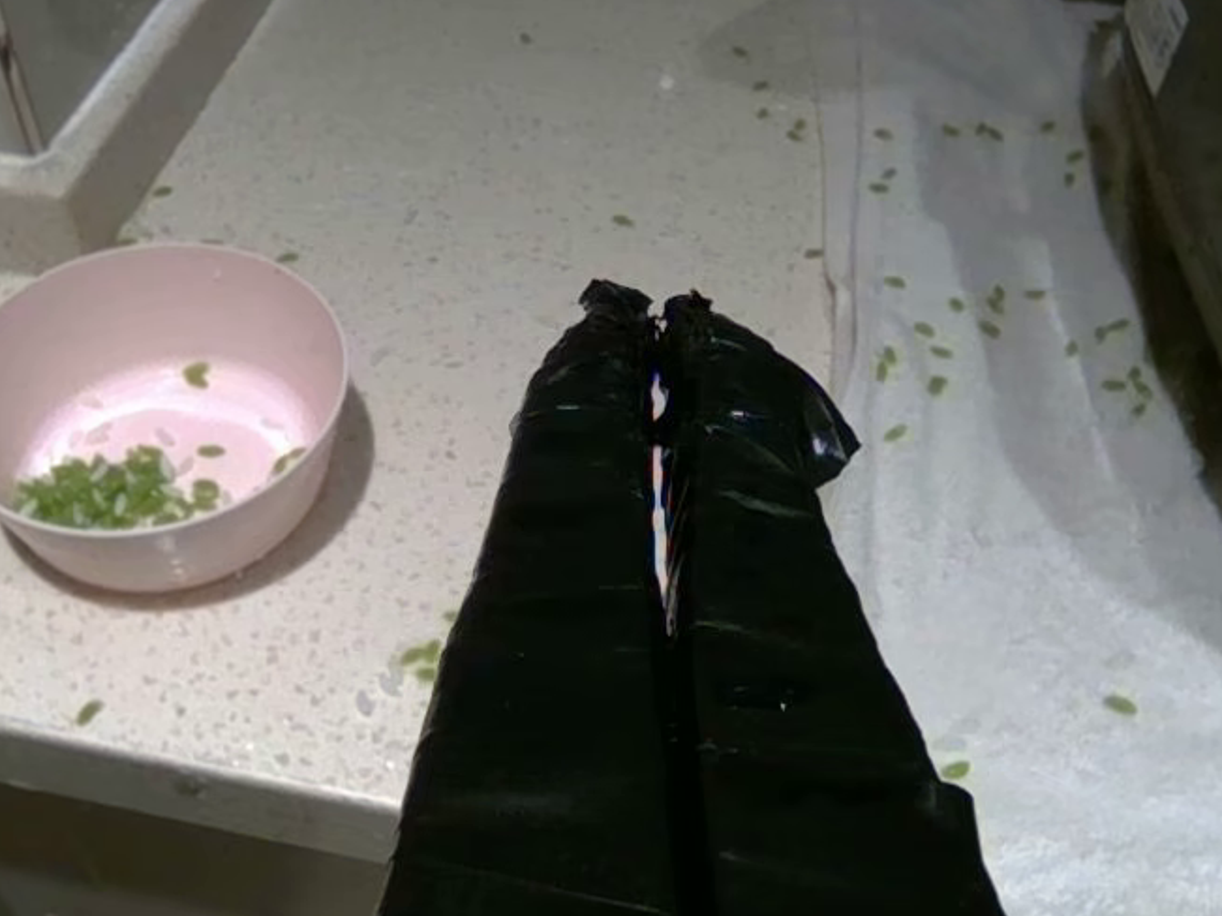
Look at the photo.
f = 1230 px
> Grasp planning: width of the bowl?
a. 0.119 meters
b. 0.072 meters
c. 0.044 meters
a. 0.119 meters
